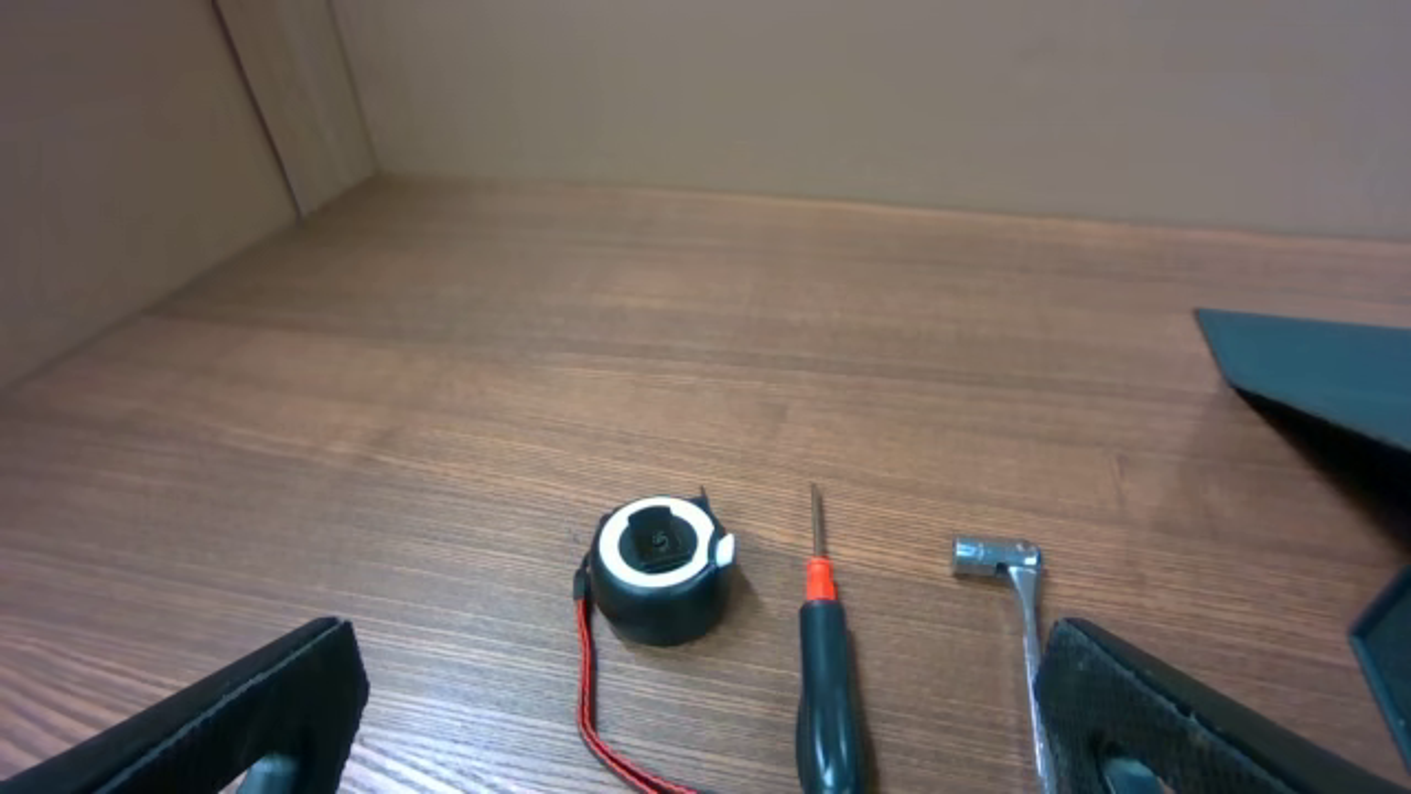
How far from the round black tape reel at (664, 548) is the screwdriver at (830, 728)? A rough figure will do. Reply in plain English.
They're about 3in apart.
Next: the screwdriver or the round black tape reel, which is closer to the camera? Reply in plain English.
That's the screwdriver.
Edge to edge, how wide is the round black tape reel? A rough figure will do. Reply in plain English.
It measures about 2in.
